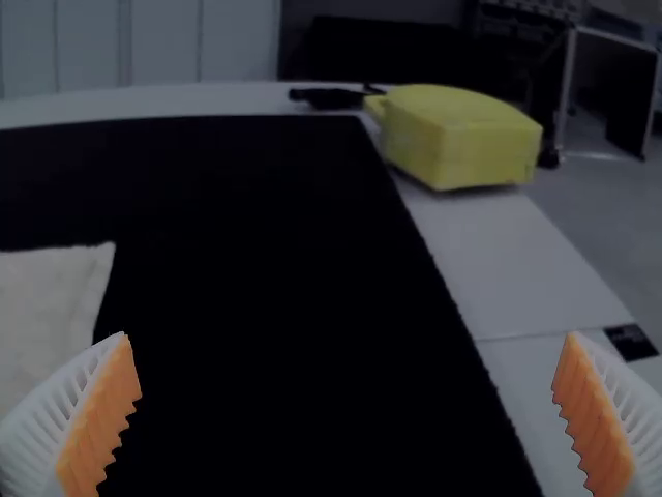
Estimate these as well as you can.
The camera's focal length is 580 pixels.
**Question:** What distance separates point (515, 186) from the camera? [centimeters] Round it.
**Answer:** I'd estimate 73 centimeters.

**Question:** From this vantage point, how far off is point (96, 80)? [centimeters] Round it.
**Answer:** I'd say 332 centimeters.

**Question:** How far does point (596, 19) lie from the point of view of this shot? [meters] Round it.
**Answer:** Point (596, 19) sits about 3.74 meters away.

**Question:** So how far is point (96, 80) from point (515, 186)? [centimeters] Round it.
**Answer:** They're about 337 centimeters apart.

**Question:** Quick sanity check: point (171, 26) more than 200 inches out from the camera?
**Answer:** No

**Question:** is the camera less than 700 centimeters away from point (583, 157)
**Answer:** Yes

